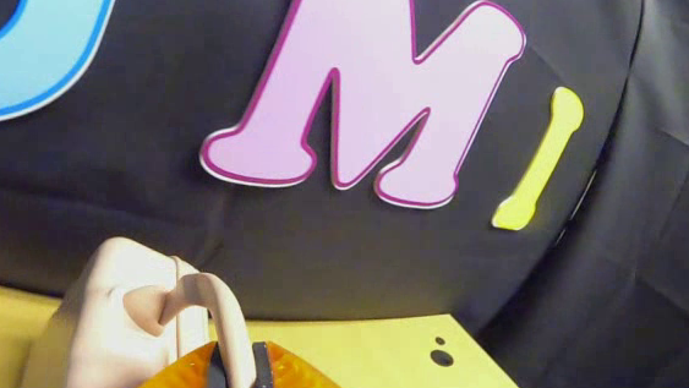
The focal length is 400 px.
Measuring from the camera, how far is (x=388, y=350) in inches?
27.22

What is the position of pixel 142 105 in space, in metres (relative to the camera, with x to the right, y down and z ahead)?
(-0.168, -0.085, 0.296)

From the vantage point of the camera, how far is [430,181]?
20.25 inches

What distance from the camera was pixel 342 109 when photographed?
385 mm

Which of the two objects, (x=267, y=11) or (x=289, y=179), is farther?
(x=289, y=179)

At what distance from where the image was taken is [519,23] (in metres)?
0.46

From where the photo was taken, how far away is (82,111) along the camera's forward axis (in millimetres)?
271

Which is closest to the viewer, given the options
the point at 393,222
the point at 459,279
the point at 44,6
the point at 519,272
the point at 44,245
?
the point at 44,6

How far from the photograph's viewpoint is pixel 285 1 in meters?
0.30

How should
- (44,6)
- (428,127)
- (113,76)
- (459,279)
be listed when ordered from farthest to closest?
(459,279)
(428,127)
(113,76)
(44,6)

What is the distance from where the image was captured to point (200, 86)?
12.25 inches

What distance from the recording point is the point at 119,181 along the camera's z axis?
1.074 feet

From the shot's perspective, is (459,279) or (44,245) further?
(459,279)

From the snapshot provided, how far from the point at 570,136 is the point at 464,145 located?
330 millimetres

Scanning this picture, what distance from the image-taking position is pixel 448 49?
1.344 ft

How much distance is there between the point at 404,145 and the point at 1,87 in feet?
1.36

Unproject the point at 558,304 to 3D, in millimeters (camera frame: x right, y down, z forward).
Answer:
(583, 327, 894)

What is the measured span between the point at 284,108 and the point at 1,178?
28.6 centimetres

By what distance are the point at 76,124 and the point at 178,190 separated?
0.408 ft

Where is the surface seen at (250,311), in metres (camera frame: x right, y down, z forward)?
(-0.132, 0.200, 0.555)

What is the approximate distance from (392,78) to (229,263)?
306mm

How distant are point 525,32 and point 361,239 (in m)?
0.40
